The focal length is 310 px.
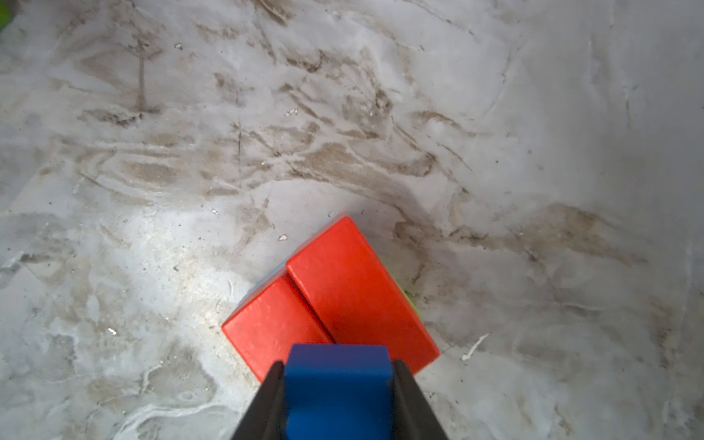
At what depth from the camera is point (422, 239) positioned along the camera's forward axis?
0.521 feet

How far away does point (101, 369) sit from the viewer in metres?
0.16

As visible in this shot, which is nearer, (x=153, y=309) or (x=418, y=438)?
(x=418, y=438)

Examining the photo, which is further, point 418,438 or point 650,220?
point 650,220

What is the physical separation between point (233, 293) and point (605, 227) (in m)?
0.19

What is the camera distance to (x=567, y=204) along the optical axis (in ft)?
0.52

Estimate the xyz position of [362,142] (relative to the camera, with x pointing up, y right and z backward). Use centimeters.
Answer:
(3.7, 0.5, -15.3)

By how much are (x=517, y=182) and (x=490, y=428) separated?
0.390ft

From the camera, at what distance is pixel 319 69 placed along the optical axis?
0.15 meters

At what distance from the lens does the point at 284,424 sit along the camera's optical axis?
85 millimetres

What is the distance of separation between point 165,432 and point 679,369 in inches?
10.47

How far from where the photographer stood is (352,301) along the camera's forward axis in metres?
0.11

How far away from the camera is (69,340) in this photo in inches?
6.21

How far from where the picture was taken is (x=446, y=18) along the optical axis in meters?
0.15

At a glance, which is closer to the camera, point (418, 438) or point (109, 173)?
point (418, 438)

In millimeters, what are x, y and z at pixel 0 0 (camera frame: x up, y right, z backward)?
(103, -176, -141)

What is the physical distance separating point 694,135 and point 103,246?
0.30 m

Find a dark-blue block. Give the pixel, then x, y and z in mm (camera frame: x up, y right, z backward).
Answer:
(338, 414), at (-48, -4, -85)
